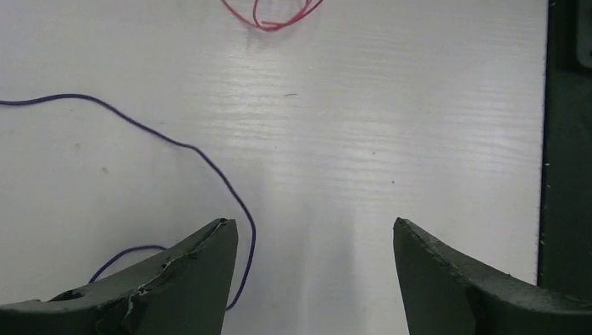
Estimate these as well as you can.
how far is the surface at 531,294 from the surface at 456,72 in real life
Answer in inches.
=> 7.2
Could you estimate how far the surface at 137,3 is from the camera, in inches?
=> 7.6
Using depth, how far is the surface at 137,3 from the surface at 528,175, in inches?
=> 10.0
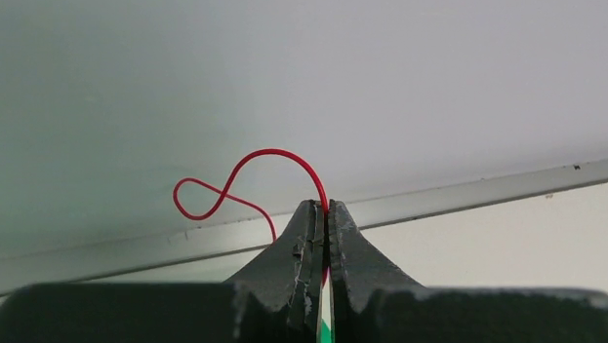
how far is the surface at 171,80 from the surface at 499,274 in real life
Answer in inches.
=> 11.4
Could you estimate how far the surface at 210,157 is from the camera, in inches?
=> 9.4
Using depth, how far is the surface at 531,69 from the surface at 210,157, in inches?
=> 7.8
